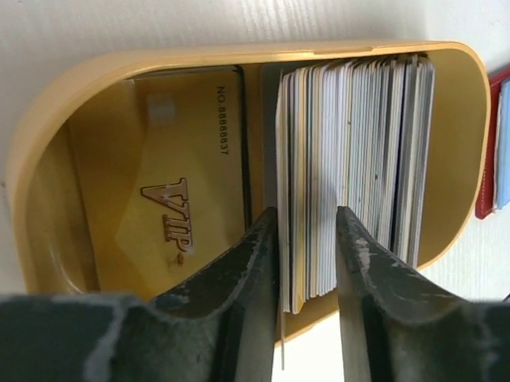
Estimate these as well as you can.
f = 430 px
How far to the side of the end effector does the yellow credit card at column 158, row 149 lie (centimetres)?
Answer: left 4.8cm
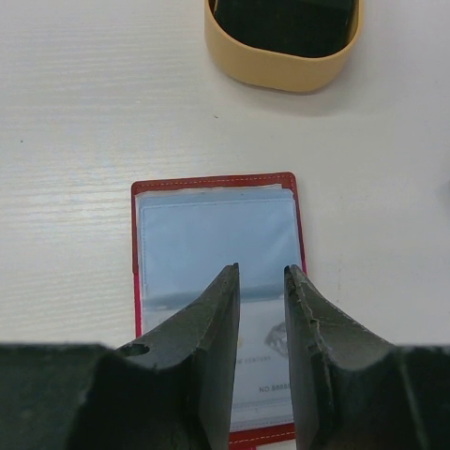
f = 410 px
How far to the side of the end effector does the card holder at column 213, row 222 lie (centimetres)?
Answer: left 3.0cm
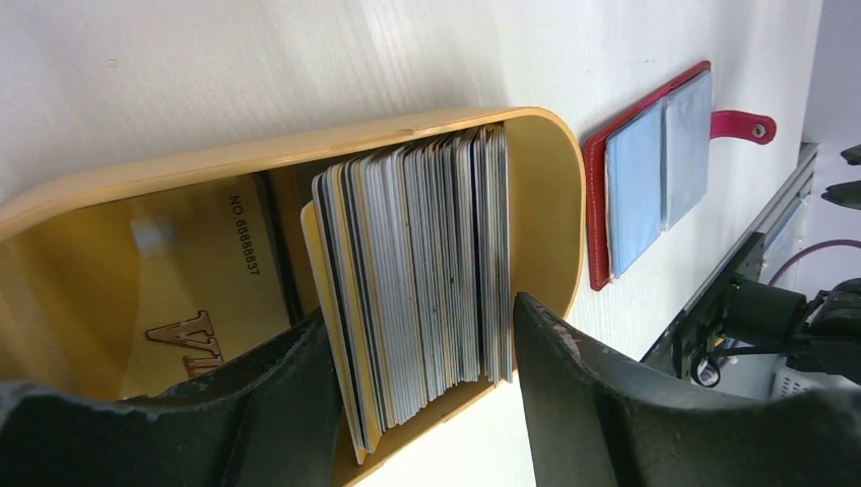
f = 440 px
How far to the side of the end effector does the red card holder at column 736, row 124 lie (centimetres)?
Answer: right 22.7cm
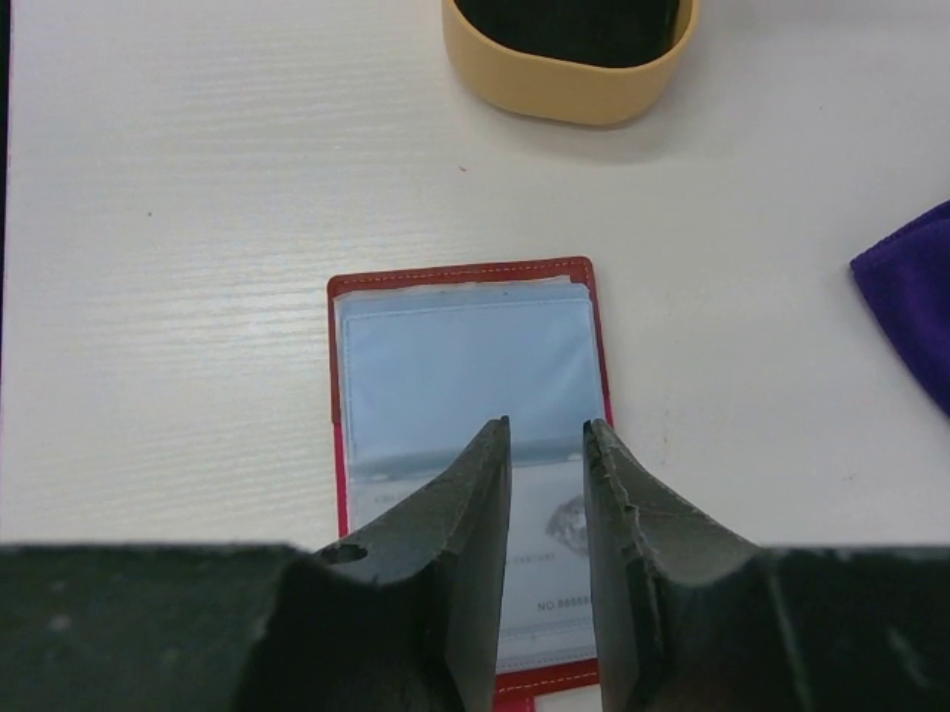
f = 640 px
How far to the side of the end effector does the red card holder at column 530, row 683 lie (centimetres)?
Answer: left 0.6cm
